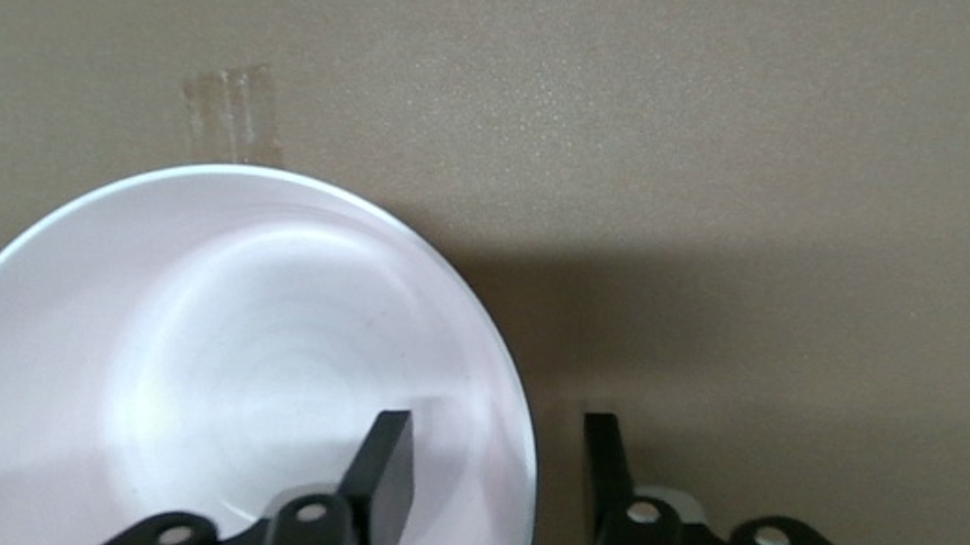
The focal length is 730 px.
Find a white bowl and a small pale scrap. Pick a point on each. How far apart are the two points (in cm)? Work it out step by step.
White bowl: pixel (193, 340), depth: about 17.7 cm
Small pale scrap: pixel (230, 101), depth: about 18.0 cm
Offset across the image: about 6.0 cm
Depth offset = 18.0 - 17.7 = 0.3 cm
Total distance = sqrt(offset across the image^2 + depth offset^2) = sqrt(6.0^2 + 0.3^2) = 6.0 cm
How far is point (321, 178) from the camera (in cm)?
17.9
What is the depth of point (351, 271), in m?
0.176
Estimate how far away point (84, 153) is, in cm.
17.9
